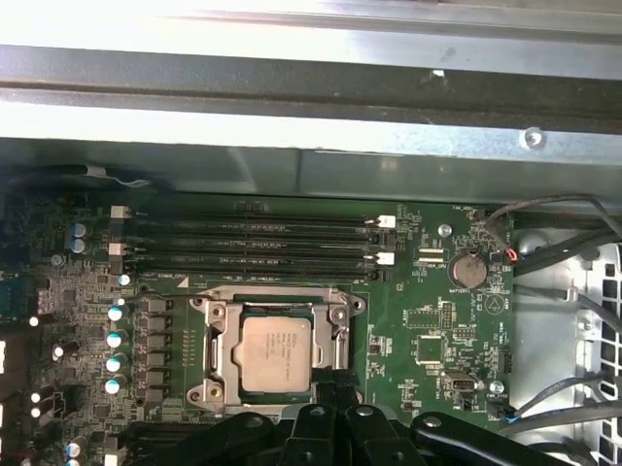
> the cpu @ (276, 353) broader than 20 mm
yep
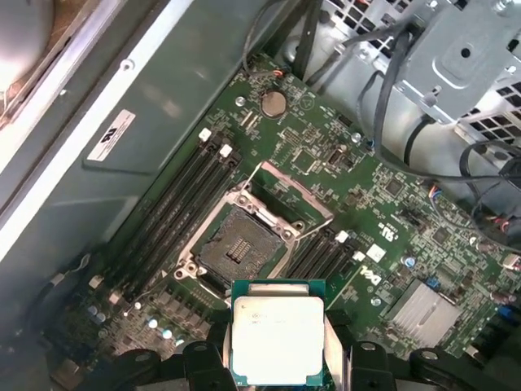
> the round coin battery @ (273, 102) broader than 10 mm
yep
